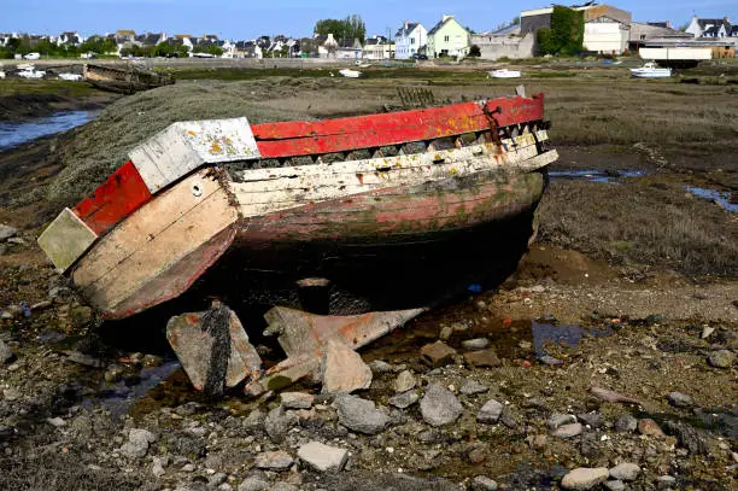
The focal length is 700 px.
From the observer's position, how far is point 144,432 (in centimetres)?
517

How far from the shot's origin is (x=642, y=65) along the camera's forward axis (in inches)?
2594

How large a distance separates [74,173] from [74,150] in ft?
21.0

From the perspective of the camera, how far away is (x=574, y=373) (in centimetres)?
636

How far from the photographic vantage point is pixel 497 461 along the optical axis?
4988mm

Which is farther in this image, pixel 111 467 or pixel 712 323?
pixel 712 323

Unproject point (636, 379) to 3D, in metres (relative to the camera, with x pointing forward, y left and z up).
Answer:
(6.20, -2.37, -1.19)

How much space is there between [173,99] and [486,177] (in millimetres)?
18202

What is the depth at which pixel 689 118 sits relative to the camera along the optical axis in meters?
24.0

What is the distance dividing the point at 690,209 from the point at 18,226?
1125cm

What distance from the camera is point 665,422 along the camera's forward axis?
530 centimetres

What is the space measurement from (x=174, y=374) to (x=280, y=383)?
1117mm

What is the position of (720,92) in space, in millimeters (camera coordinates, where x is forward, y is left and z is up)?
(36031, -18101, 7886)

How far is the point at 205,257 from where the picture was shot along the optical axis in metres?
6.10

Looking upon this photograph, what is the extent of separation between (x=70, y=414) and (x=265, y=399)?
1556 millimetres

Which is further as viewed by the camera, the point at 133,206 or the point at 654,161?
the point at 654,161

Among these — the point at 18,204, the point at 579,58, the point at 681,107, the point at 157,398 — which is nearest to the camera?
the point at 157,398

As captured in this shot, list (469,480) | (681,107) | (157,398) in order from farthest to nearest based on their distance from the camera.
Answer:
1. (681,107)
2. (157,398)
3. (469,480)

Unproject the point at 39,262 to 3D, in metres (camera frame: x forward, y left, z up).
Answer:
(9.49, 4.47, -0.23)

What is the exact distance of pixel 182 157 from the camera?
5996 mm

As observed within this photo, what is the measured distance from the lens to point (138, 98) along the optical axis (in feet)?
89.8

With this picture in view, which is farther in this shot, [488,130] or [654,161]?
[654,161]

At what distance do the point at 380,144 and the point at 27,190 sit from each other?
10.6 m
